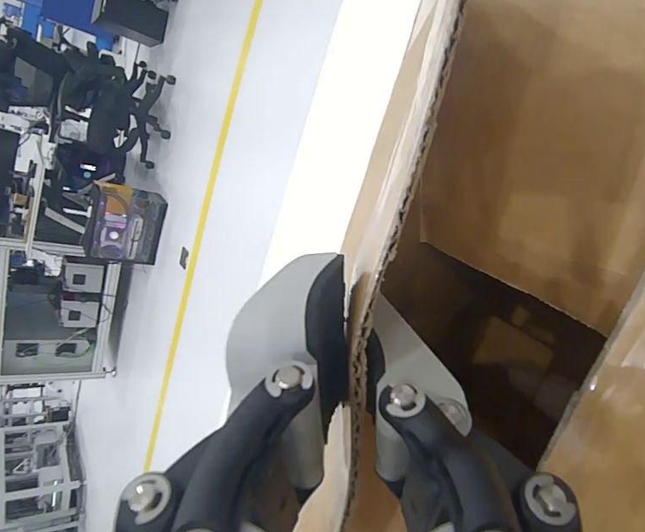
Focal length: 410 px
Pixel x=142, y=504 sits 0.2 feet from the camera.
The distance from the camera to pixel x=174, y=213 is 9.0 feet.
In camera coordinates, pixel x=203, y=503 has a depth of 0.2 feet.
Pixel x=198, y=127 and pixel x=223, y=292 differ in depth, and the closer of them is pixel x=223, y=292.
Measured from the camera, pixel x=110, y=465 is 11.2 feet away.
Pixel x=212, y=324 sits 7.0 feet from the camera.
